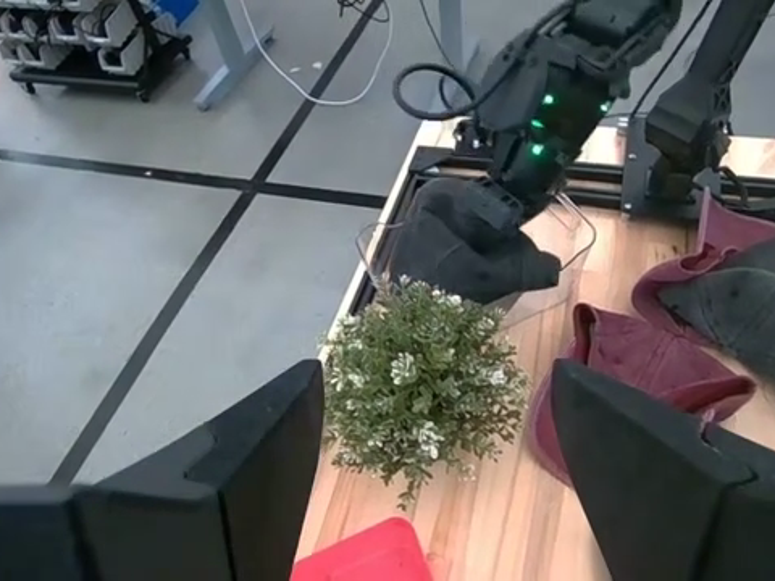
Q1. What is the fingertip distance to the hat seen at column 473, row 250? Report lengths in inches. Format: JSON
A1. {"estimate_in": 17.2}

